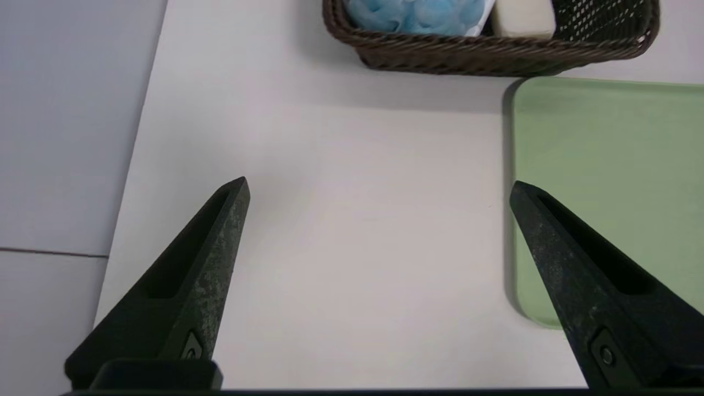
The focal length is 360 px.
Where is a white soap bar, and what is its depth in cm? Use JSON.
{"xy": [521, 17], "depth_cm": 37.2}
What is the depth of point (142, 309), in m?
0.070
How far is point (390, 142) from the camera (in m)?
0.396
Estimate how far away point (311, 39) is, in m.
0.431
